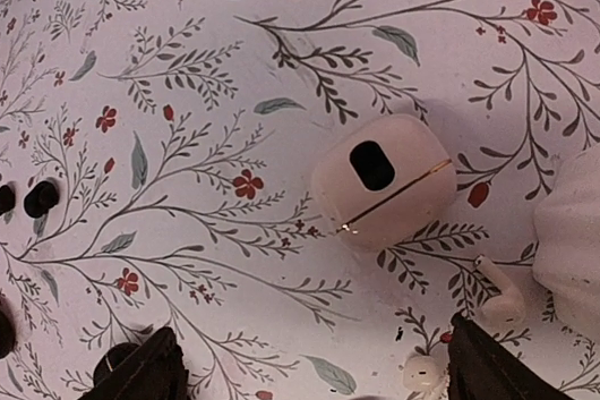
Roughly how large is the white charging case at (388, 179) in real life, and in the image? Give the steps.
Real span ≈ 5.0 cm
Endpoints: (329, 220), (440, 144)
Apparent span = √((440 − 329)² + (220 − 144)²) = 135 px
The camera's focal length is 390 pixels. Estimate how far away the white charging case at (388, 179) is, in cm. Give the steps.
Depth = focal length × real span ÷ apparent span = 390 × 5.0 ÷ 135 = 14.4 cm
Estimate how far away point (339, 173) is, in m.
0.142
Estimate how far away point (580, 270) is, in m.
0.087
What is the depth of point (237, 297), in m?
0.165
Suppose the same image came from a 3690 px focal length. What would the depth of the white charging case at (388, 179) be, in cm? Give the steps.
Depth = focal length × real span ÷ apparent span = 3690 × 5.0 ÷ 135 = 136.7 cm
